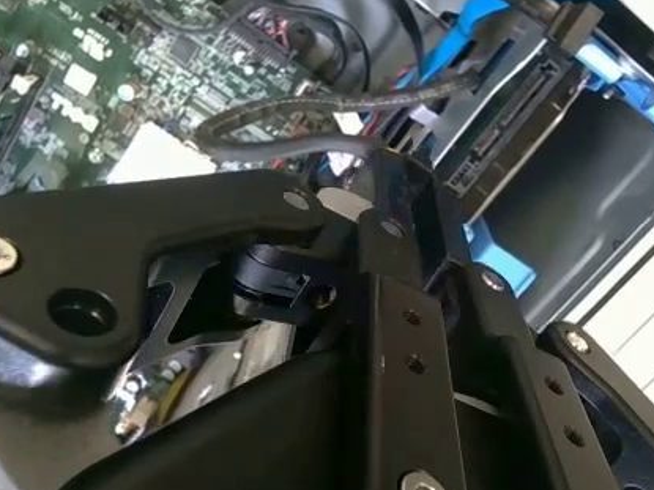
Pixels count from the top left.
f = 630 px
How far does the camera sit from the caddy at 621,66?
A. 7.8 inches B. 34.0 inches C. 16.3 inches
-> A
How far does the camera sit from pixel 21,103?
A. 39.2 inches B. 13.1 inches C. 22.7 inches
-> B
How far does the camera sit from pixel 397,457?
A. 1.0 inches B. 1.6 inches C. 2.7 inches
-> C
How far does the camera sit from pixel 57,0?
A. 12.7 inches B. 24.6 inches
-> A
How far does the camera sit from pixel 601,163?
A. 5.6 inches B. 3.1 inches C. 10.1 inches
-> C
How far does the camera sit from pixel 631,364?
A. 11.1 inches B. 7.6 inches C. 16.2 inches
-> C
